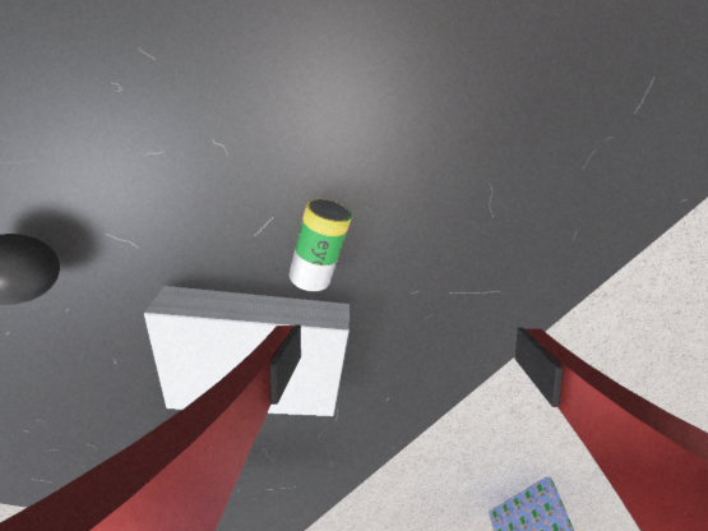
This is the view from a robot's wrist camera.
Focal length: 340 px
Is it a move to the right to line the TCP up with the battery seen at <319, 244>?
No.
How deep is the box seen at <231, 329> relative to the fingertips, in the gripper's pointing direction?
Around 9.1 cm forward.
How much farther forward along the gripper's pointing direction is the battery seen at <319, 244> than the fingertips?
About 7.2 cm.
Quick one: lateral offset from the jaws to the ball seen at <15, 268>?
About 20.2 cm left.
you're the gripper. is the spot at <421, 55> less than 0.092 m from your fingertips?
No.
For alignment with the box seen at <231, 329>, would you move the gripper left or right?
Left!
